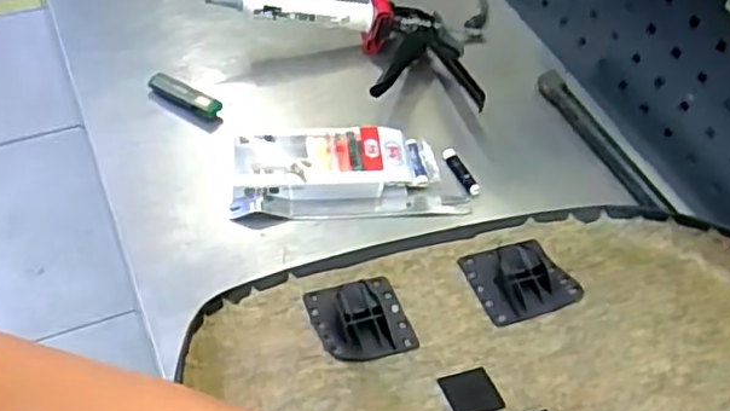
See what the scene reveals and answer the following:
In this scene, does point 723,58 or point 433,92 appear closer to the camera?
point 723,58

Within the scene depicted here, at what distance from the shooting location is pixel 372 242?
66.6 cm

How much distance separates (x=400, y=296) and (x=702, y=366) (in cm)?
23.6

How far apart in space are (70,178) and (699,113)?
55.47 inches

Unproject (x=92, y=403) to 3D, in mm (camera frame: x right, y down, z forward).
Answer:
(-122, 88, 317)

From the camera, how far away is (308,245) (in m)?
0.662

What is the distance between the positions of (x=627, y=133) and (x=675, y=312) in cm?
24.5

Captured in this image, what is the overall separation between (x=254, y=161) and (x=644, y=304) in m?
0.371

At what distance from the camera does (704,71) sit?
25.98 inches

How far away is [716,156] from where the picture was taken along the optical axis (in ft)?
2.209

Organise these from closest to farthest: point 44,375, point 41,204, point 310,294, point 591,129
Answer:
1. point 44,375
2. point 310,294
3. point 591,129
4. point 41,204

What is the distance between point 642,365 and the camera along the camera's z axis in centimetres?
55.8

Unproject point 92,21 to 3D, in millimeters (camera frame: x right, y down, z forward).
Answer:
(-308, -208, 804)

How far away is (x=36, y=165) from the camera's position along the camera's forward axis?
5.485 feet

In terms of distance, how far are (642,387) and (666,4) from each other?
0.344 metres

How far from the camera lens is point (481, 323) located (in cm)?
61.7

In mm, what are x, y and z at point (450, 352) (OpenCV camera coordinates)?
(68, 119, 596)

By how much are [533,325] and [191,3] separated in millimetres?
526

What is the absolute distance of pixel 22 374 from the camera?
0.310m

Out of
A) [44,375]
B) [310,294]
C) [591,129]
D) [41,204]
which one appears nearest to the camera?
[44,375]

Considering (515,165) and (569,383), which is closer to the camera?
(569,383)

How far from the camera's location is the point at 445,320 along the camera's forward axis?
2.028ft

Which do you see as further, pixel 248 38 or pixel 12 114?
pixel 12 114
